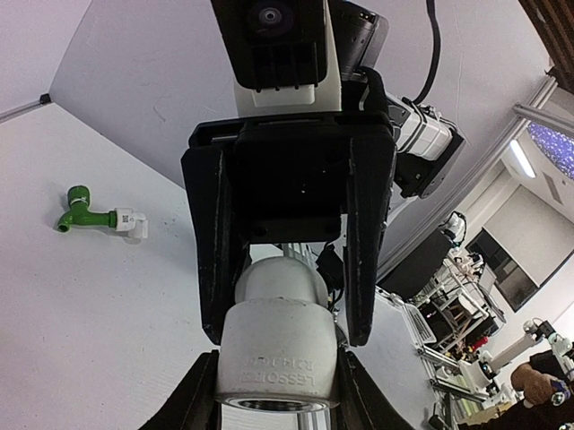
Find the depth of the spot at (295, 159). (in cm) Round it.
14 cm

Estimate the camera's range to the spot at (194, 221). (in cm) Round it.
12 cm

What's the camera's distance to the spot at (120, 300), in cm? Round it.
37 cm

Give me the range from the camera to the spot at (106, 390). (in cm) Round it.
26 cm

Is the spot at (335, 174) less than 30 cm from the camera? Reply YES or NO.
YES

So is the spot at (441, 313) further from the camera than 100 cm, would you say? Reply YES or NO.
YES

Is the spot at (253, 366) out past 9 cm from the camera? Reply YES or NO.
NO

How far do you reckon the spot at (295, 159) is from the spot at (106, 390), in cm? Round it.
33 cm

